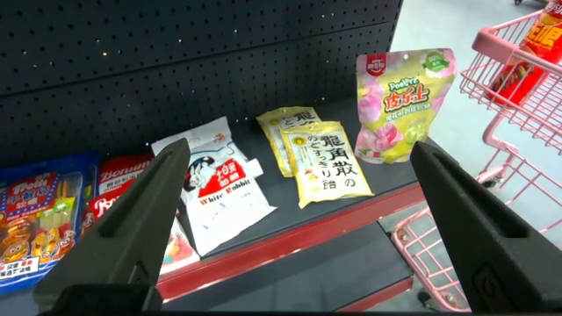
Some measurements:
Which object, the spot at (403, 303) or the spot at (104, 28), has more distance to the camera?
spot at (403, 303)
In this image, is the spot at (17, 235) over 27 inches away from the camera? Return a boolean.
false
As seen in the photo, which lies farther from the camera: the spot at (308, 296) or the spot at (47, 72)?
spot at (308, 296)
